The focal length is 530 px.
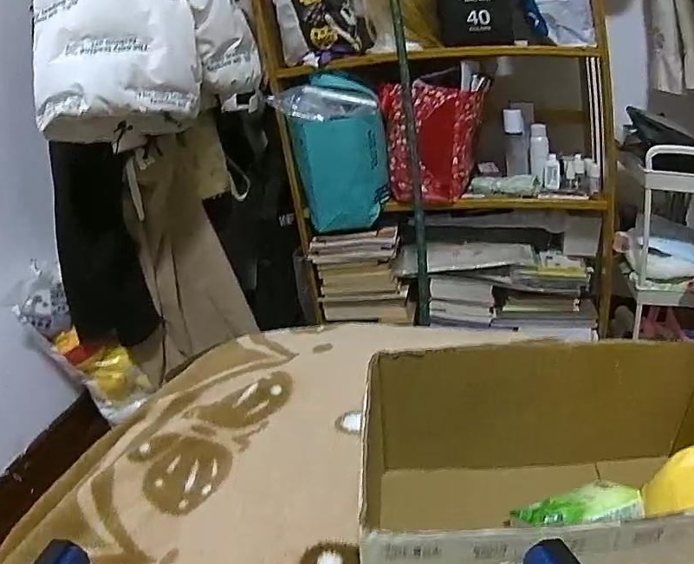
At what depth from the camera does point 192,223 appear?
113.3 cm

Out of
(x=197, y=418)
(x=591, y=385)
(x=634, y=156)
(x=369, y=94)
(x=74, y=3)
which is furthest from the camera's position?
(x=369, y=94)

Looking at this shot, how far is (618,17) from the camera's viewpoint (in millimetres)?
1094

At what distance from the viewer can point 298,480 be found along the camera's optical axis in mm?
398

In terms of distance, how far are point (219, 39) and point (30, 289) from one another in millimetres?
677

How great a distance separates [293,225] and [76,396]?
704 millimetres

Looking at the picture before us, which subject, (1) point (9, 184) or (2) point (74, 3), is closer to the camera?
(2) point (74, 3)

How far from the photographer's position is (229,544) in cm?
34.3

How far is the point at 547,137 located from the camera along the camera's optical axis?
121.5 cm

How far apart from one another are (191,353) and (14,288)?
0.460 metres

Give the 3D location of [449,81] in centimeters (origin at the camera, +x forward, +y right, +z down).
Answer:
(104.1, 21.1, -42.0)

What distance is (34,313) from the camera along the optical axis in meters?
1.016

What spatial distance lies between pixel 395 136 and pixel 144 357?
0.732m

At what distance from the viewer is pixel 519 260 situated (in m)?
1.160

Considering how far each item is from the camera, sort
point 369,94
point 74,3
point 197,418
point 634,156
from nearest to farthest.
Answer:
point 197,418 < point 74,3 < point 634,156 < point 369,94

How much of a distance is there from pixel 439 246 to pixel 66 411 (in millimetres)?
1004

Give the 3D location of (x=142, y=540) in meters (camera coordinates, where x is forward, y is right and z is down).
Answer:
(0.362, -0.161, 0.198)

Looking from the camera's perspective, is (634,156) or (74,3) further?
(634,156)

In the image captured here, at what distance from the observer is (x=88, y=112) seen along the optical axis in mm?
727

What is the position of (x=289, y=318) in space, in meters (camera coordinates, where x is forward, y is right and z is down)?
(1.312, -0.140, 0.089)

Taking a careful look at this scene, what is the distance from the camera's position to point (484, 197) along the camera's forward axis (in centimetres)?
111.0

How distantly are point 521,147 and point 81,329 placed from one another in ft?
3.407
